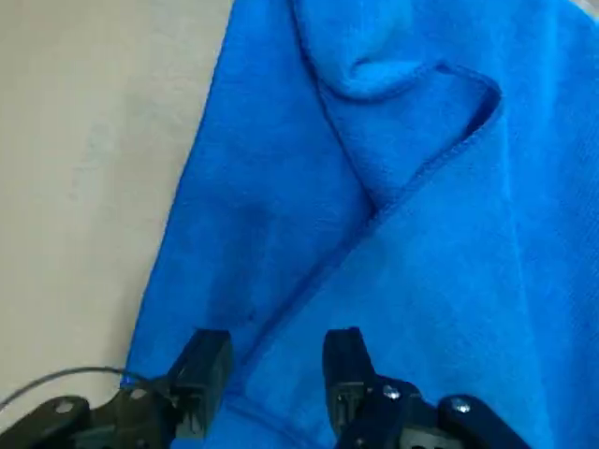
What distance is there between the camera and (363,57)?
15.7 centimetres

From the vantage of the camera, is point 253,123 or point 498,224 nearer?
point 253,123

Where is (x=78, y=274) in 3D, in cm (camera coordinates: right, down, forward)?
(-10.1, 2.1, 16.2)

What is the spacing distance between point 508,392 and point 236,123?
0.703ft

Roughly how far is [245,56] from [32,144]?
0.099m

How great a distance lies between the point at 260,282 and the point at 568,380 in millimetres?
201

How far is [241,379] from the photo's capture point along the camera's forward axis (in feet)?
0.583

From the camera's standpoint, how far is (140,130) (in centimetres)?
16.0

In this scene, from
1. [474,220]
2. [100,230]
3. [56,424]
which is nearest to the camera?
[56,424]

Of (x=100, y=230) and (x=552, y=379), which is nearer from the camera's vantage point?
(x=100, y=230)

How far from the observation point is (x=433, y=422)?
0.095 meters

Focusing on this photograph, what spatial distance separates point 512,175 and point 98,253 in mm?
211

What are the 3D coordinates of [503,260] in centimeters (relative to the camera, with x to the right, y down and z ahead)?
(10.9, 1.7, 19.6)

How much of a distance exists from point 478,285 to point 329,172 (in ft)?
0.336

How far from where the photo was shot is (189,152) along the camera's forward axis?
0.165 meters

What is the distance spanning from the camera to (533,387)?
215mm

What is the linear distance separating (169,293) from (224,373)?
0.057 m

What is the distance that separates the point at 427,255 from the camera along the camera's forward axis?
186mm

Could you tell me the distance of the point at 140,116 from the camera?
159 mm

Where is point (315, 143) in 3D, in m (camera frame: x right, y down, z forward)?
(0.006, -0.040, 0.171)

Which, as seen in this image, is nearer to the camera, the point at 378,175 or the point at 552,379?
the point at 378,175

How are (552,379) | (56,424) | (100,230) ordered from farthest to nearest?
(552,379), (100,230), (56,424)

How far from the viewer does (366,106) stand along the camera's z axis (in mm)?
168
